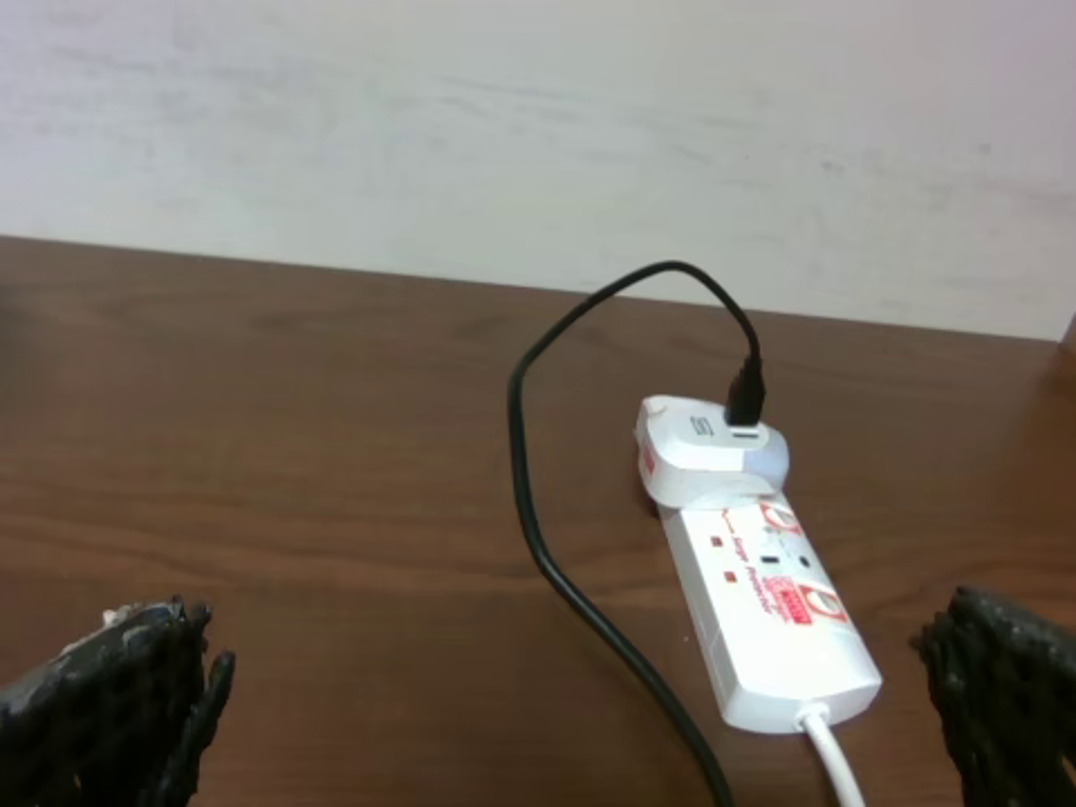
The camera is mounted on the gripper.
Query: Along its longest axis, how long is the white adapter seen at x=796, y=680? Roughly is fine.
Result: 16 centimetres
